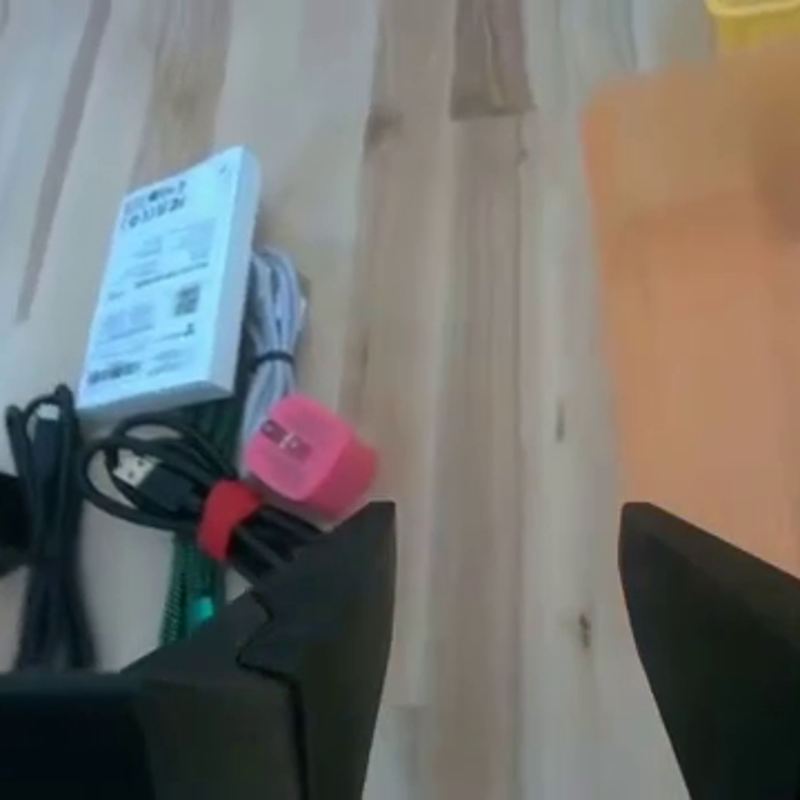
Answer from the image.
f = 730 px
Moving the white printed box at (174, 281) away from the photo's centre by pulling: which side is the puller on, left or right?
Answer:
left
Were the white printed box at (174, 281) exchanged with an item placed at the very middle of the picture, in which direction, left or right, would the white printed box at (174, 281) be carried?
Answer:
right
